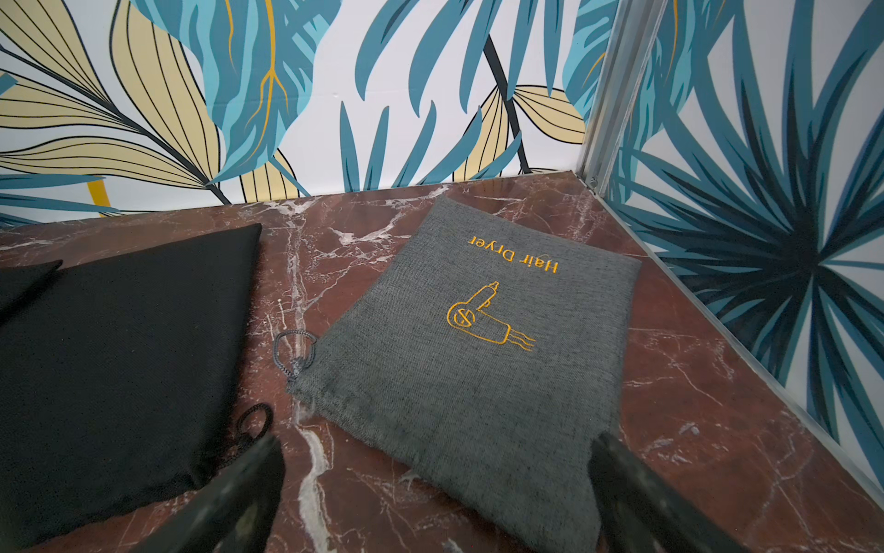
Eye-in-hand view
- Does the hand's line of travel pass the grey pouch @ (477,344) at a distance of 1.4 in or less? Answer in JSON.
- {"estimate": false}
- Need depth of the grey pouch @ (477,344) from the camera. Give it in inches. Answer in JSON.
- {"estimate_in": 9.4}
